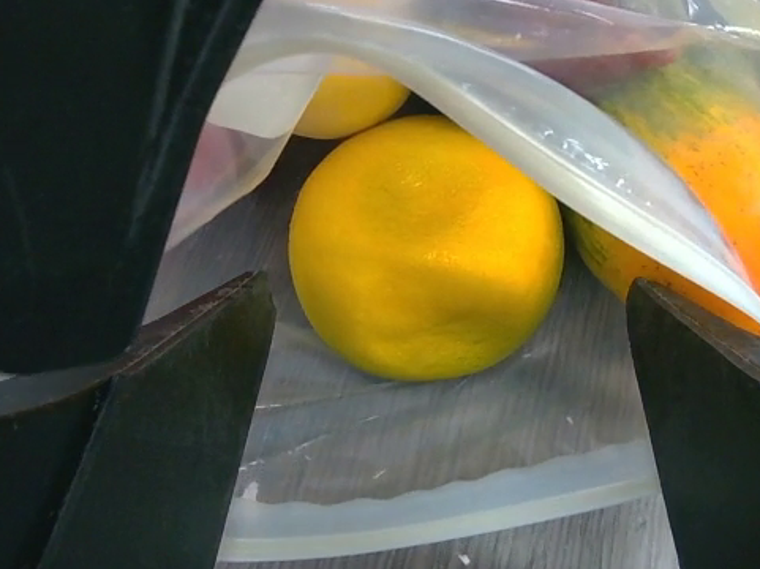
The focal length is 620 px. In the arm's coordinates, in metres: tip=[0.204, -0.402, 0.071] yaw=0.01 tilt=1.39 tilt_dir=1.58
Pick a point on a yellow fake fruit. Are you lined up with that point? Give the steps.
Yellow fake fruit: at (428, 247)
Where the gripper would land, going straight down: (449, 288)
Error right in the image ~ -0.005 m
Error up in the image ~ 0.008 m
Image right, in the arm's axes = (cos(yaw), sin(yaw)) = (cos(0.01), sin(0.01)) = (1.000, 0.010)
Image up, in the arm's axes = (-sin(yaw), cos(yaw)) = (-0.010, 1.000)
Move = error right * image right + error up * image up = -0.005 * (1.000, 0.010) + 0.008 * (-0.010, 1.000) = (-0.005, 0.008) m
Goal = tip + move = (0.204, -0.402) + (-0.005, 0.008) = (0.199, -0.394) m
Length of the move = sqrt((-0.005)**2 + 0.008**2) = 0.009 m
Lined up (within 0.02 m)? 0.009 < 0.02, so yes
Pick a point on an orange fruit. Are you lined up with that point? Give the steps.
Orange fruit: at (759, 192)
Where the gripper would land, going straight down: (449, 288)
Error right in the image ~ 0.073 m
Error up in the image ~ 0.019 m
Image right, in the arm's axes = (cos(yaw), sin(yaw)) = (cos(0.01), sin(0.01)) = (1.000, 0.010)
Image up, in the arm's axes = (-sin(yaw), cos(yaw)) = (-0.010, 1.000)
Move = error right * image right + error up * image up = 0.073 * (1.000, 0.010) + 0.019 * (-0.010, 1.000) = (0.073, 0.020) m
Goal = tip + move = (0.204, -0.402) + (0.073, 0.020) = (0.277, -0.382) m
Length of the move = sqrt(0.073**2 + 0.020**2) = 0.076 m
Lined up (within 0.02 m)? 0.076 >= 0.02, so no
